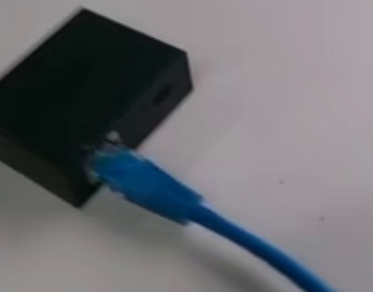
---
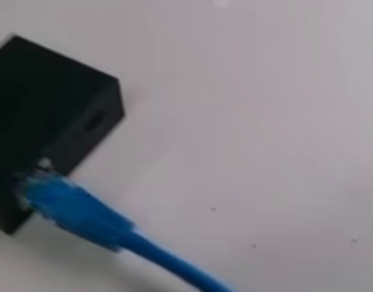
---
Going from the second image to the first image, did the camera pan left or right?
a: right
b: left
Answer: b
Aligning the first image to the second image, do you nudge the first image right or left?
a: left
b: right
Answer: a
